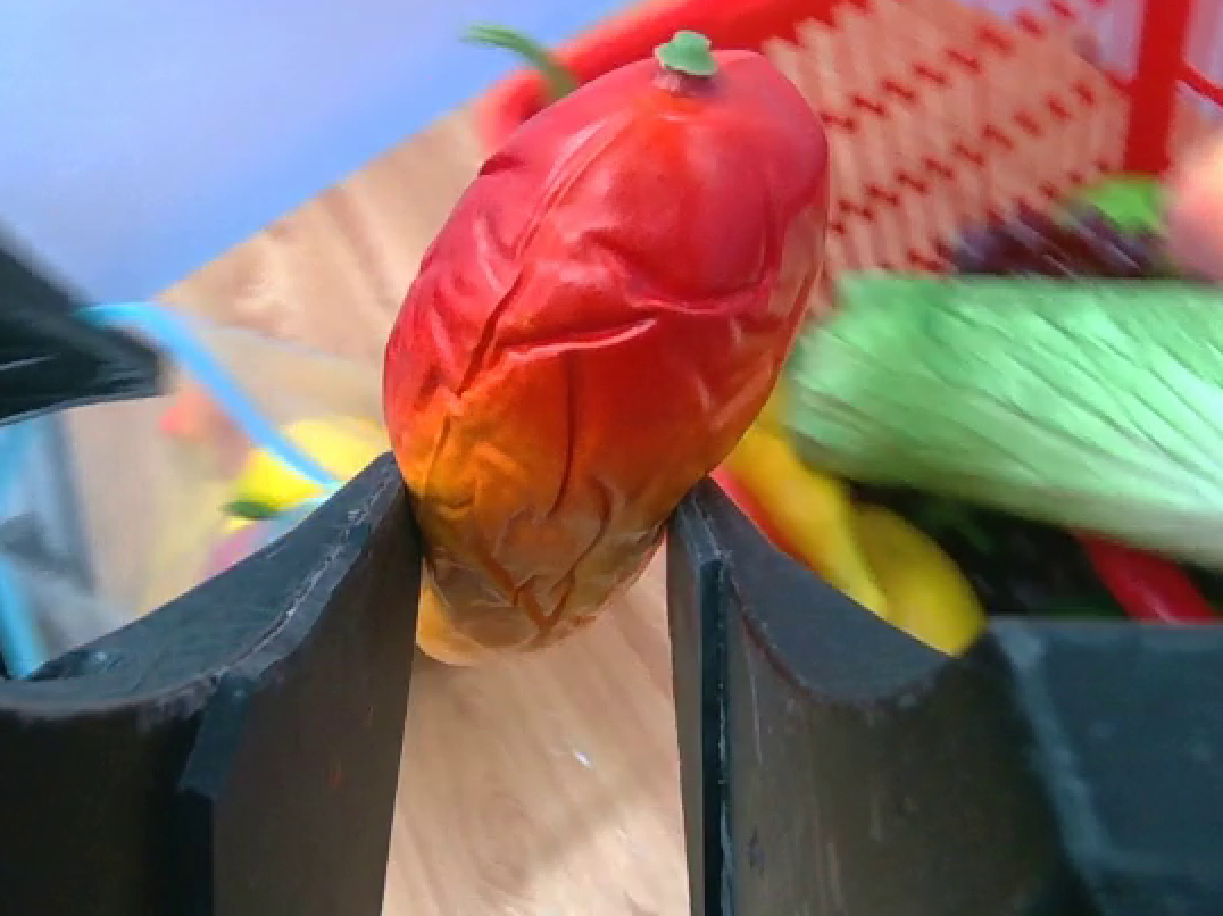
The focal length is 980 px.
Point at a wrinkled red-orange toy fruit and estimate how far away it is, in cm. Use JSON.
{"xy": [612, 326], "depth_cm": 10.3}
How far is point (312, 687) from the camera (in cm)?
9.4
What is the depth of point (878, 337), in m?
0.291
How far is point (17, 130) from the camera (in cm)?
70.7
